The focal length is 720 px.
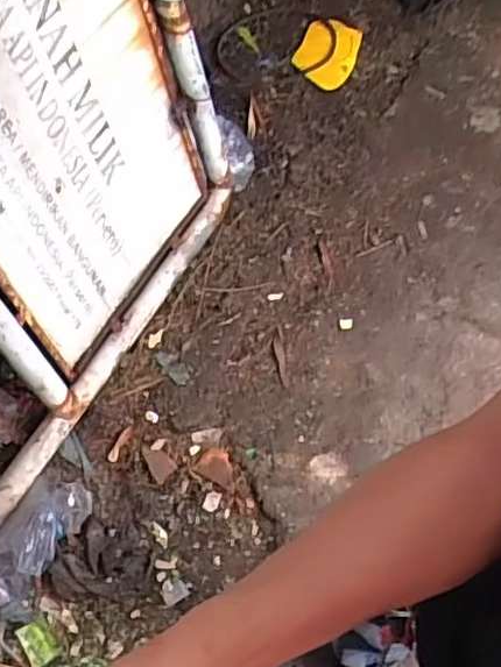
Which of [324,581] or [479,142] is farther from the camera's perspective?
[479,142]

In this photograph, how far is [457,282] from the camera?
1.630m

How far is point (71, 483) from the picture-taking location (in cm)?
135.7

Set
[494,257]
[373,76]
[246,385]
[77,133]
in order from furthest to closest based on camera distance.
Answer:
[373,76]
[494,257]
[246,385]
[77,133]

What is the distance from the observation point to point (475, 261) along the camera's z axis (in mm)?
1647

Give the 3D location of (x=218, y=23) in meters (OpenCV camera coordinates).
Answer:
(-0.079, -0.729, 1.772)

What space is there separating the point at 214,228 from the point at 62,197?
1.464 ft

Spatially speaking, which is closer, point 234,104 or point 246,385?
point 246,385

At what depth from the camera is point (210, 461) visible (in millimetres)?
1410

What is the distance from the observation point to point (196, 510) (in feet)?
4.535

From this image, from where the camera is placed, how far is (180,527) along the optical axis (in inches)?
53.85

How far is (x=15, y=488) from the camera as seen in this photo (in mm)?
1289

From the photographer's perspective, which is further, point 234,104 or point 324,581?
point 234,104

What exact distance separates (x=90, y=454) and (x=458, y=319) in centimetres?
83.2

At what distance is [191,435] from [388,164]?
0.792 meters

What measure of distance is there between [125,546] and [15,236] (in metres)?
0.609

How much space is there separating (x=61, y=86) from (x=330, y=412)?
0.782m

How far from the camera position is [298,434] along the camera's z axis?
144.2cm

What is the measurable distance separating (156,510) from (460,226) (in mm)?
924

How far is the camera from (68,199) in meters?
1.232

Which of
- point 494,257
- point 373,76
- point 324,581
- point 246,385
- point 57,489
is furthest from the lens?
point 373,76

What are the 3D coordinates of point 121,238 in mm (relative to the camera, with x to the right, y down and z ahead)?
(-246, -181, 1380)

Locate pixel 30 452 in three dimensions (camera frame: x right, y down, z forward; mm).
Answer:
(-418, 226, 1332)
